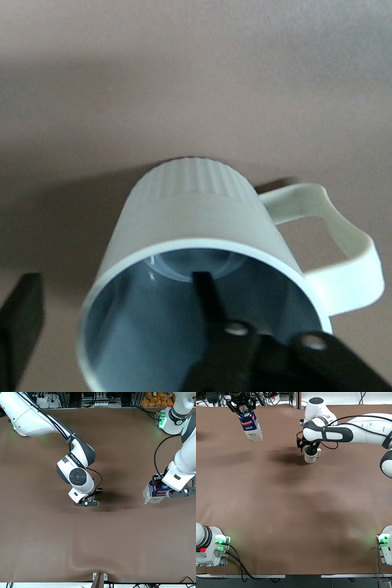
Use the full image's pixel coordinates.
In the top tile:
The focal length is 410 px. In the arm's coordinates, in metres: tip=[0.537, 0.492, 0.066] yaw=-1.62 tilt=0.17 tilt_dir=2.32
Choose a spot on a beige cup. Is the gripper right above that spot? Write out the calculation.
Beige cup: pixel (195, 223)
Spot straight below the gripper: (118, 289)
Gap right in the image ≈ 0.029 m
Gap up in the image ≈ 0.035 m
Image right, in the arm's axes = (cos(yaw), sin(yaw)) = (cos(-1.62), sin(-1.62)) = (-0.049, -0.999)
Image up, in the arm's axes = (-sin(yaw), cos(yaw)) = (0.999, -0.049)
Move = gap right × image right + gap up × image up = 0.029 × (-0.049, -0.999) + 0.035 × (0.999, -0.049) = (0.034, -0.031) m
Target = tip + move = (0.537, 0.492) + (0.034, -0.031) = (0.571, 0.461) m
Distance to move = √(0.034² + (-0.031)²) = 0.046 m
Lined up (within 0.02 m)? 0.046 ≥ 0.02, so no
